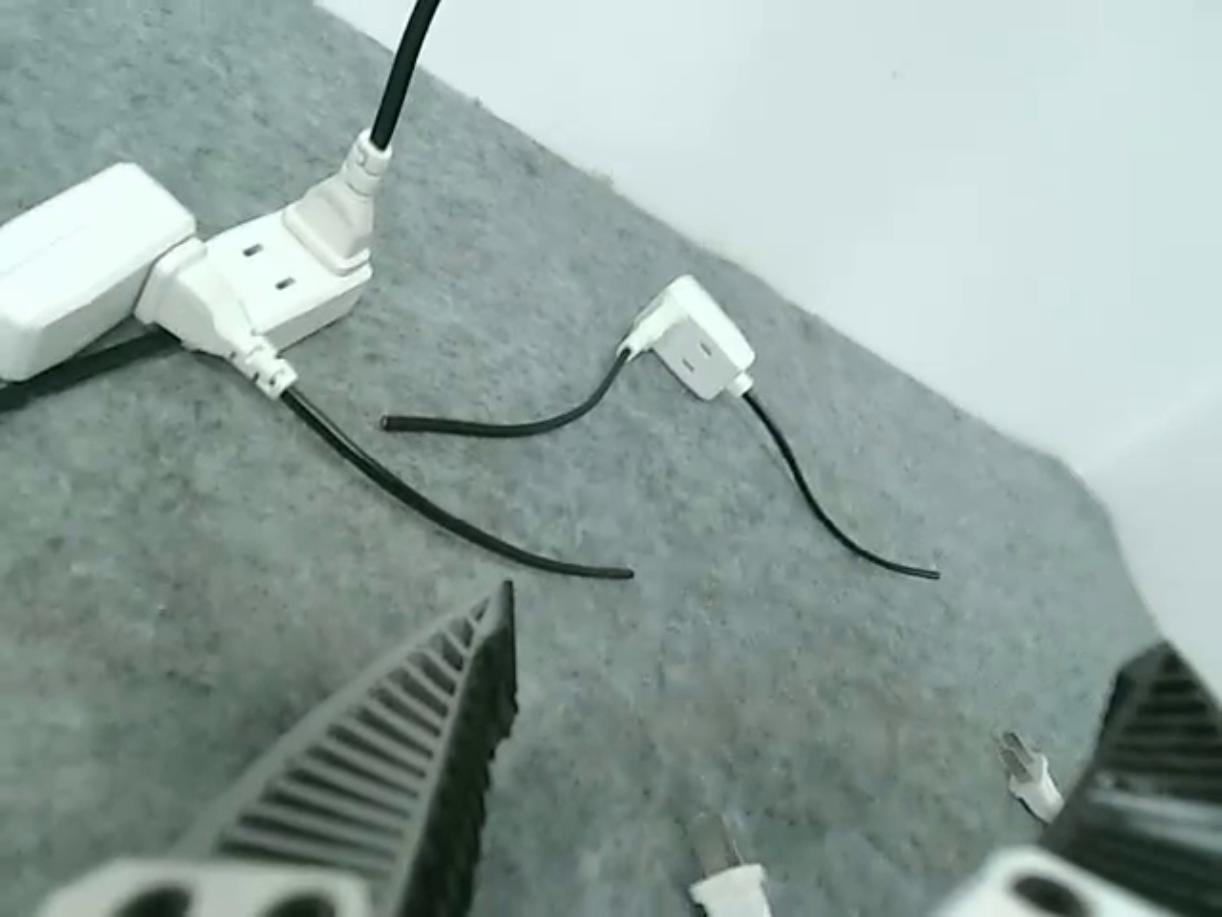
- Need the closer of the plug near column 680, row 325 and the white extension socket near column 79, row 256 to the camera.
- The white extension socket.
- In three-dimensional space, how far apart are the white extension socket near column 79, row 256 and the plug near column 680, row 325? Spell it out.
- Twenty-four centimetres.
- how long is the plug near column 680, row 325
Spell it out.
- Five centimetres.
